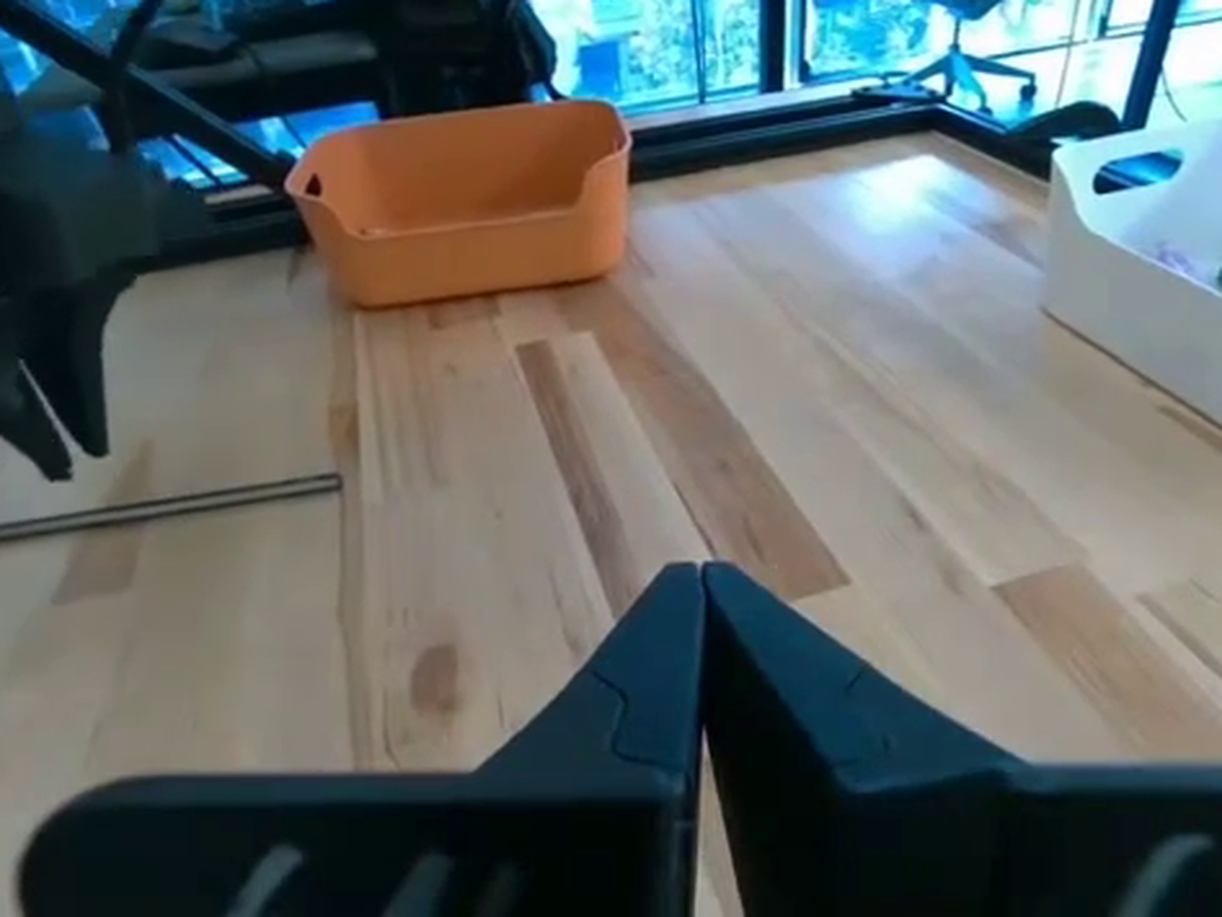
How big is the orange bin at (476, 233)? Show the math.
Real span ≈ 18.6 cm
Opposite edges: (305, 224), (625, 181)
Apparent span = sqrt((625 - 305)^2 + (224 - 181)^2) = 323 px
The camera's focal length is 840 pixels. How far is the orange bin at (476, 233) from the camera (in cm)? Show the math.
Distance = focal length * real span / apparent span = 840 * 18.6 / 323 = 48.4 cm
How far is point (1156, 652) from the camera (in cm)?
27.5
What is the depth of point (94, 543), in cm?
36.2
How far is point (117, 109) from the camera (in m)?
0.559
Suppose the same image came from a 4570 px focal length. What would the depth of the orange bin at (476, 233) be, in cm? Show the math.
Distance = focal length * real span / apparent span = 4570 * 18.6 / 323 = 263.2 cm
